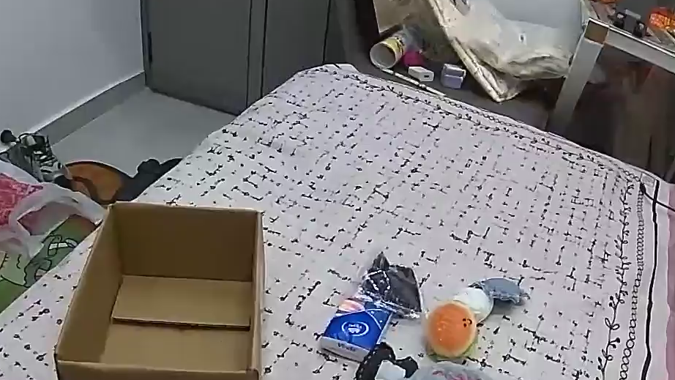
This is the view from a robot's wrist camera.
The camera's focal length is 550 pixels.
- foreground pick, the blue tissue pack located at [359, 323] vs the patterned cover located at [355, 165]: The blue tissue pack.
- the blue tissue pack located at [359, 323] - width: 5 cm.
